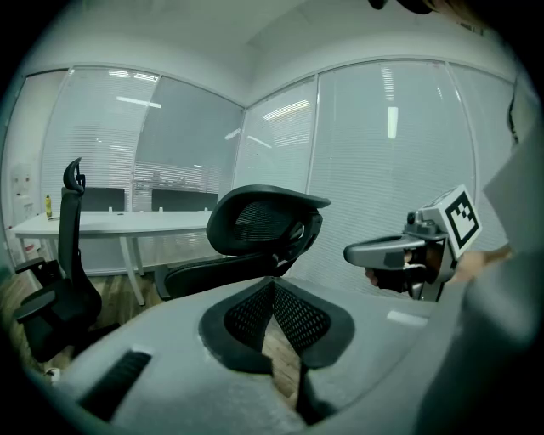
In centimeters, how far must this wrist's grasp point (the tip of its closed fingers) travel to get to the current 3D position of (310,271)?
103.1

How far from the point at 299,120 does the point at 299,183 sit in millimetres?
629

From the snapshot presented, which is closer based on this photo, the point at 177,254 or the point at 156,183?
the point at 156,183

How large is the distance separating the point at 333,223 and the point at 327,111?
93.0 cm

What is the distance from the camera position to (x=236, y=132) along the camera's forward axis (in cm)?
165.9

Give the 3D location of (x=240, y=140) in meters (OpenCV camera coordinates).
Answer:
(-0.467, -1.088, 1.705)

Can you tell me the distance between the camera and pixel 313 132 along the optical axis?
0.965 metres

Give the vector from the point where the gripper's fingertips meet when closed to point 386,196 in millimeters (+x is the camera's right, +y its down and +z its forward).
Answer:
(701, -165, 529)

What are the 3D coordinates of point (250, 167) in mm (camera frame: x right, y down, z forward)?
(-268, -581, 1526)

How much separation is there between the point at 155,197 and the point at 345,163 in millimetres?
1837

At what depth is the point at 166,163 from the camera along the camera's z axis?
1138 mm

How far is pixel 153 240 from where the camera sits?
1247mm

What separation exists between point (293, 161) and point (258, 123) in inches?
33.12

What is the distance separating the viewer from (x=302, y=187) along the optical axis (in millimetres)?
1054

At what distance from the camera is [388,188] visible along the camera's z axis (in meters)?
0.625

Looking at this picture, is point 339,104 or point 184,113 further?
point 184,113

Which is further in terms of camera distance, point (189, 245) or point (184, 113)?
point (189, 245)

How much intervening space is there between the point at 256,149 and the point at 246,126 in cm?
55.6

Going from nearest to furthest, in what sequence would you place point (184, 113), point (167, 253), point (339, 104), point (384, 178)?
1. point (384, 178)
2. point (339, 104)
3. point (184, 113)
4. point (167, 253)

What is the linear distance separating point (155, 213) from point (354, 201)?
1843 millimetres

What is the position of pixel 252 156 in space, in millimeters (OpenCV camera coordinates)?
(-248, -720, 1505)

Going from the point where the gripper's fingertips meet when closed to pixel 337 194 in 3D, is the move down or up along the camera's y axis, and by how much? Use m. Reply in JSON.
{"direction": "up", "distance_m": 0.195}

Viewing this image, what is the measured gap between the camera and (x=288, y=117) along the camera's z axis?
3.699 feet

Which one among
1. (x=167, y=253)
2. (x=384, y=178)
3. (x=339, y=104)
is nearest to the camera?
(x=384, y=178)

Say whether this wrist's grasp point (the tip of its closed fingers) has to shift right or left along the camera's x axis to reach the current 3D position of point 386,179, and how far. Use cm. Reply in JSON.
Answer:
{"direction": "right", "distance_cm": 70.7}

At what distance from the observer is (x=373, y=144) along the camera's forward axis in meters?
0.662

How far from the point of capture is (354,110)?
715 millimetres
